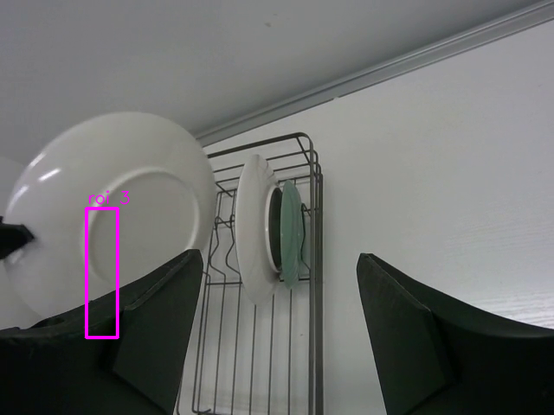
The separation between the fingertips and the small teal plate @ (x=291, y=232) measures 27 centimeters.
